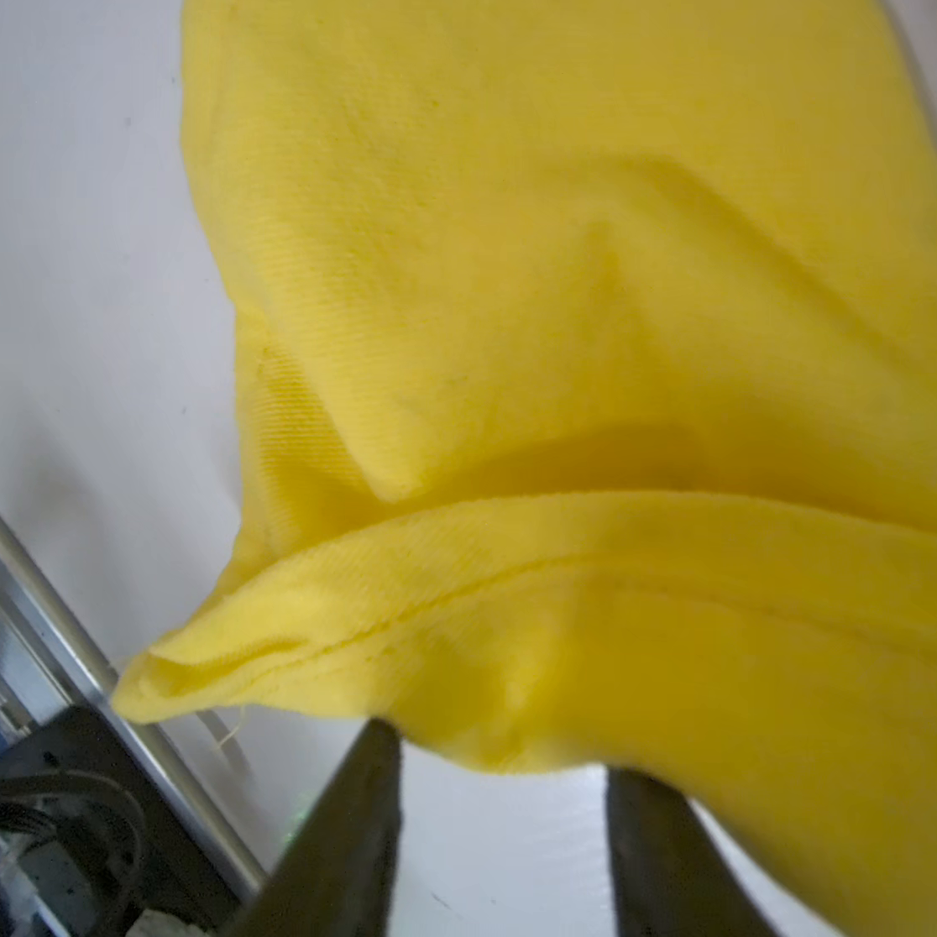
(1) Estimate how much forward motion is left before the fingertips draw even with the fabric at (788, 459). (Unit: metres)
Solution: Around 0.024m
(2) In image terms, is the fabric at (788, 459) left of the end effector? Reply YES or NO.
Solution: NO
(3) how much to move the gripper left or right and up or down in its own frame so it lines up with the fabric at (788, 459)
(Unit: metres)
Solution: Right: 0.051m, up: 0.039m
